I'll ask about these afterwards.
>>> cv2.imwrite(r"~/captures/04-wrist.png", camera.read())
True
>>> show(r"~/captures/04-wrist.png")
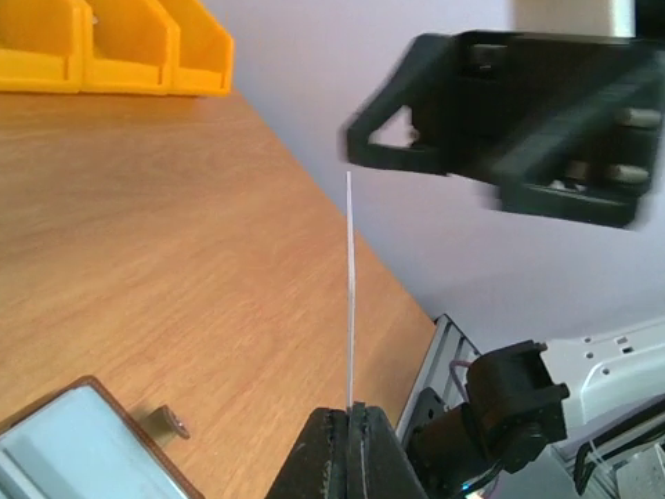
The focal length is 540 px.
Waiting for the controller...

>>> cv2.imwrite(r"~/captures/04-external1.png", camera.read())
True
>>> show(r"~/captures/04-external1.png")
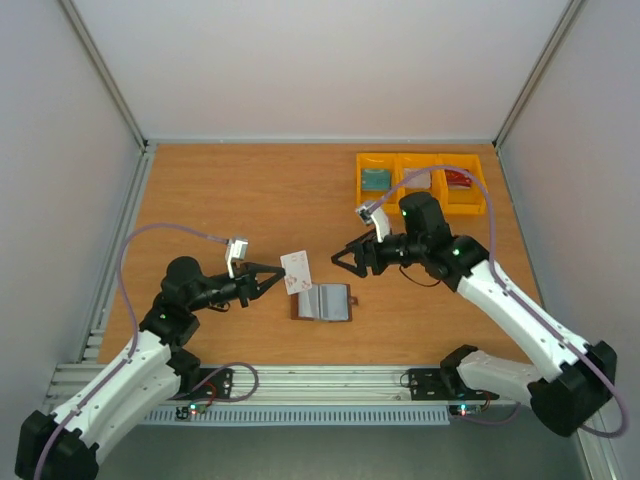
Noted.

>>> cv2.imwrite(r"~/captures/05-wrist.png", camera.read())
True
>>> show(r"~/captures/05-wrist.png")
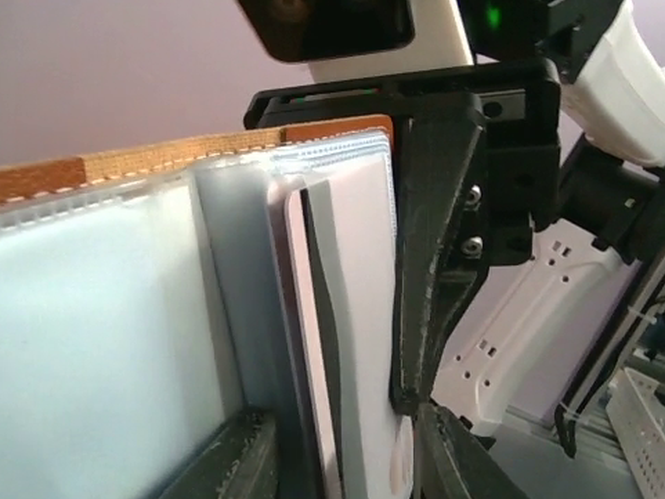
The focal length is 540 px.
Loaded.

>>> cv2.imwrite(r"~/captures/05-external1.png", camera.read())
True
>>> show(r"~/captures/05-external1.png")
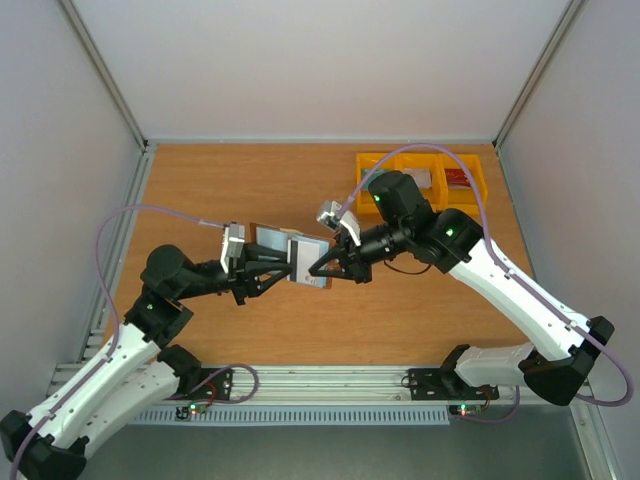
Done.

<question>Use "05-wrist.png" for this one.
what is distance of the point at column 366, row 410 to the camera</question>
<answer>About 4.1 inches from the camera.</answer>
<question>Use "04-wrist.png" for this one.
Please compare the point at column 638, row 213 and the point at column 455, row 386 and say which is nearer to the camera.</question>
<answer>The point at column 638, row 213 is closer to the camera.</answer>
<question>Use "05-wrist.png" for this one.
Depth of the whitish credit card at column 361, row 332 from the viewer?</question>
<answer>4.1 inches from the camera.</answer>
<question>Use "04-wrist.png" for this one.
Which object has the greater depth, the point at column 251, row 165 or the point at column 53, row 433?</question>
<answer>The point at column 251, row 165 is more distant.</answer>
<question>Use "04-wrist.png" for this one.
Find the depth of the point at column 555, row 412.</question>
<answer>I'd say 16.9 inches.</answer>
